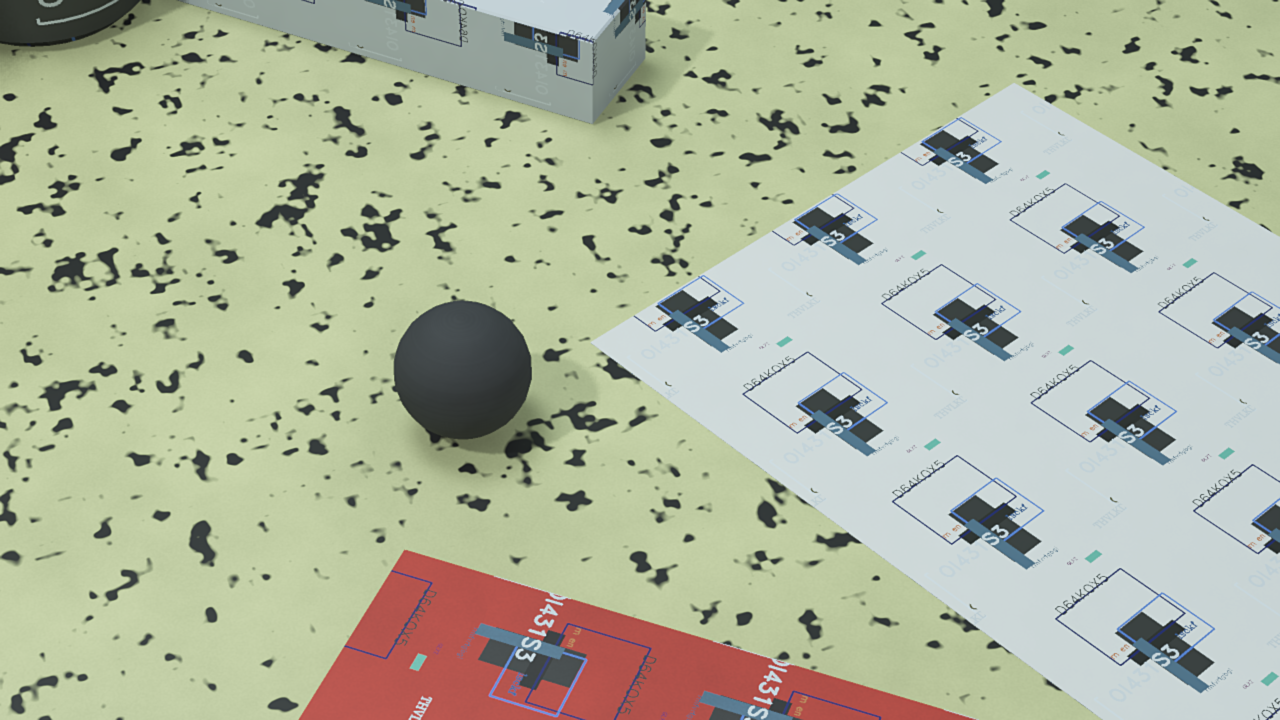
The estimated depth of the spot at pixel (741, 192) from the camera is 89 centimeters.
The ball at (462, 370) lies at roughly 77 centimeters from the camera.
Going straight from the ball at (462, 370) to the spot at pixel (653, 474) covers 7 centimeters.
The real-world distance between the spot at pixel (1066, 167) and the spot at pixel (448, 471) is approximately 26 centimeters.
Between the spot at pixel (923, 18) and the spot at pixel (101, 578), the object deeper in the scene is the spot at pixel (923, 18).
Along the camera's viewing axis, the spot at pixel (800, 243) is 87 centimeters out.
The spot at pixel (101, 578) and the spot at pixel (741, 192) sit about 27 centimeters from each other.
